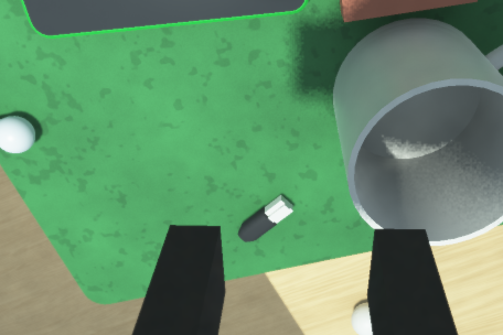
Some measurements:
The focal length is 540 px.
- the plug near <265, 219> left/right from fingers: 22 millimeters left
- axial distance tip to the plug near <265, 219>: 172 millimeters
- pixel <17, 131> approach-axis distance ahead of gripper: 160 millimeters
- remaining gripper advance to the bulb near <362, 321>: 169 millimeters
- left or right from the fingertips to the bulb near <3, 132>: Left
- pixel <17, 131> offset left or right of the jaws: 161 millimeters left
